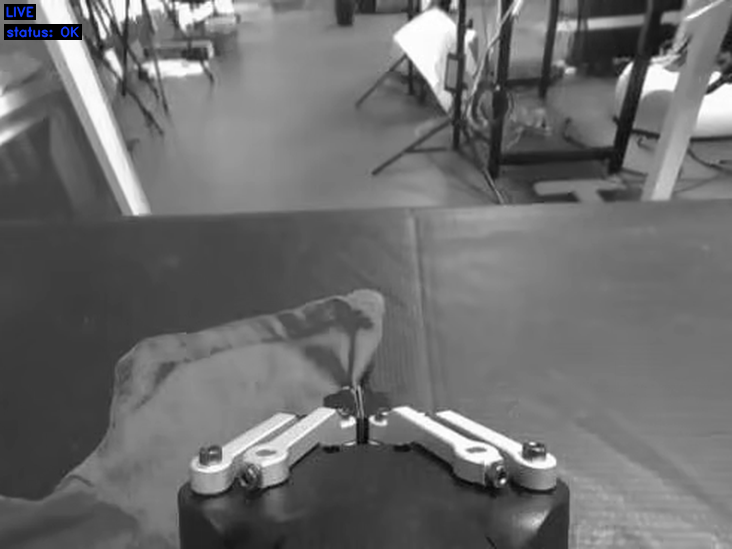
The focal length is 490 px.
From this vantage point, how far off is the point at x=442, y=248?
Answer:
12.6 inches
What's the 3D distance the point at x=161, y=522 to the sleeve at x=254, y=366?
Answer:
3.2 inches
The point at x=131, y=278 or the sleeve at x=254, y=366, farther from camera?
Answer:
The point at x=131, y=278
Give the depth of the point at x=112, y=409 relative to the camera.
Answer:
8.8 inches
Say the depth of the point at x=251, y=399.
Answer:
9.6 inches
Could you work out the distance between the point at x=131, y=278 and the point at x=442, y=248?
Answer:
8.1 inches
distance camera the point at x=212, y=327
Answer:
10.8 inches
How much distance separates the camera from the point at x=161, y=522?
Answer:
8.1 inches
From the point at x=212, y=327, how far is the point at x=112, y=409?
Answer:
2.7 inches
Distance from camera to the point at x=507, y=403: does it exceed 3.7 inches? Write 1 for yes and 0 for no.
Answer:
1
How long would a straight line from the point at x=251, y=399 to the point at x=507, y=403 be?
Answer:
4.8 inches
